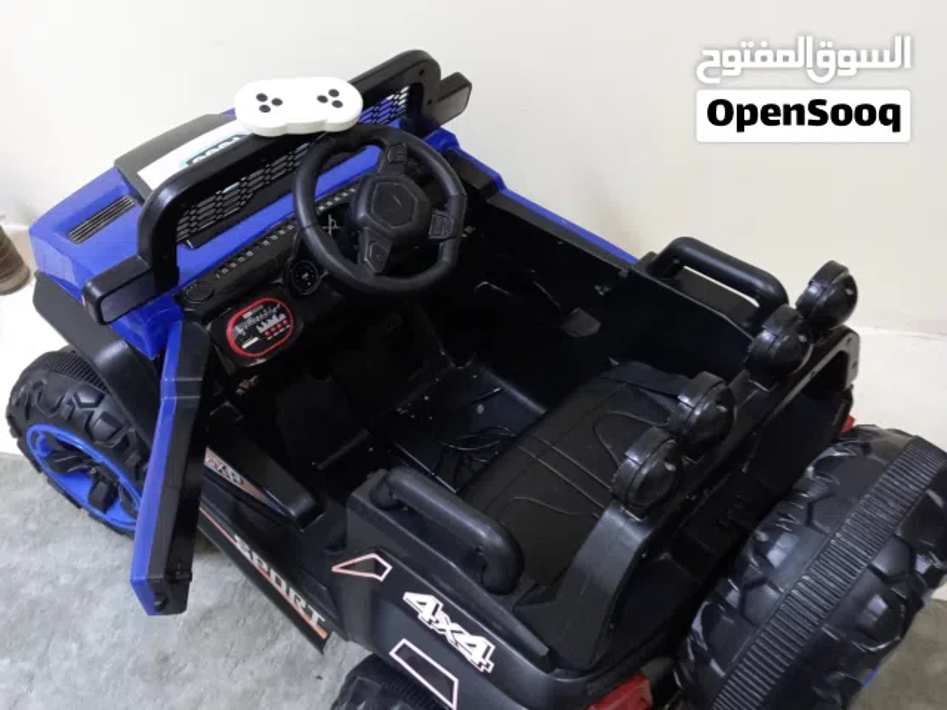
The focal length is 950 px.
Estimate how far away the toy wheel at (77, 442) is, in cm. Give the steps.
Edges: (17, 380), (135, 528)
Actual span: about 28.5 cm
Apparent span = sqrt((135 - 17)^2 + (528 - 380)^2) = 189 px
Depth = focal length * actual span / apparent span = 950 * 28.5 / 189 = 143.3 cm
